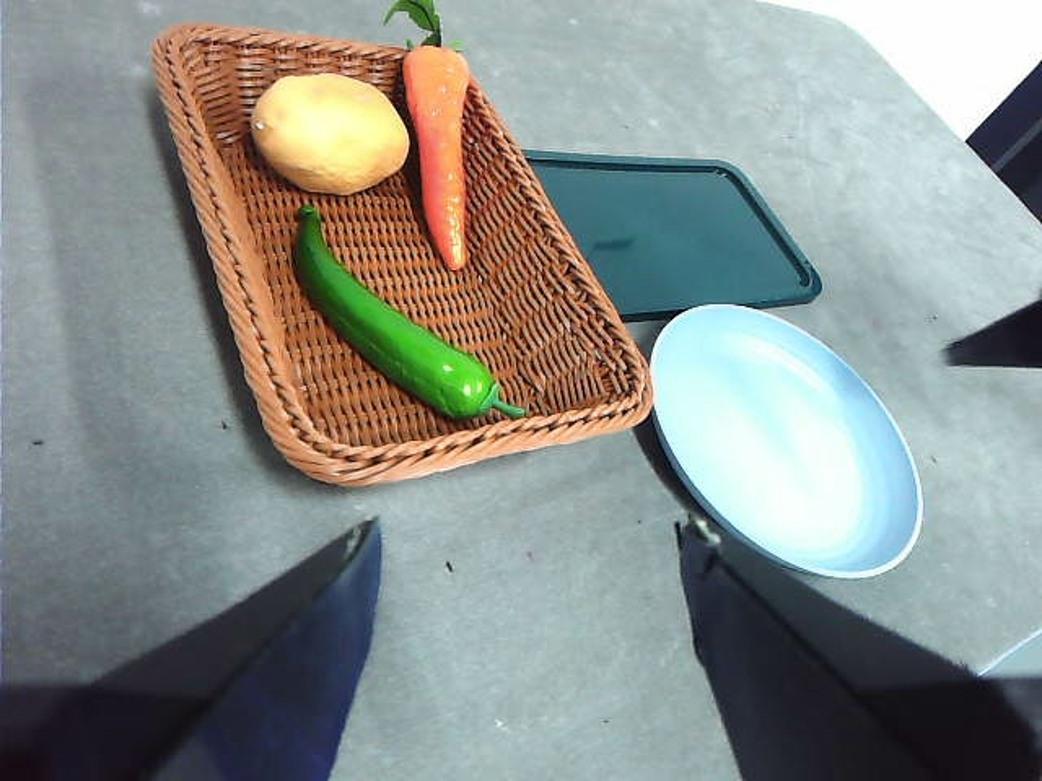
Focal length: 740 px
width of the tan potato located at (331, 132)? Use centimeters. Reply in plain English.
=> The width of the tan potato located at (331, 132) is 8.3 cm.
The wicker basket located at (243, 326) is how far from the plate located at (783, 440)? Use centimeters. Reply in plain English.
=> A string stretched from the plate located at (783, 440) to the wicker basket located at (243, 326) would measure 34.4 cm.
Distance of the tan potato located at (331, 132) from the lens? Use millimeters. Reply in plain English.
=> The tan potato located at (331, 132) lies at roughly 393 mm from the camera.
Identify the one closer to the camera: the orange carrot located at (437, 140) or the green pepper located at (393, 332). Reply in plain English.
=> Measured from the camera, the closer of the orange carrot located at (437, 140) and the green pepper located at (393, 332) is the green pepper.
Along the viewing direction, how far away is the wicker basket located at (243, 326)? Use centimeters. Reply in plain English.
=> In this image, the depth of the wicker basket located at (243, 326) is roughly 31.2 cm.
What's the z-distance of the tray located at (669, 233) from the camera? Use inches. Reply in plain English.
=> The tray located at (669, 233) appears at a camera distance of 22.7 in.
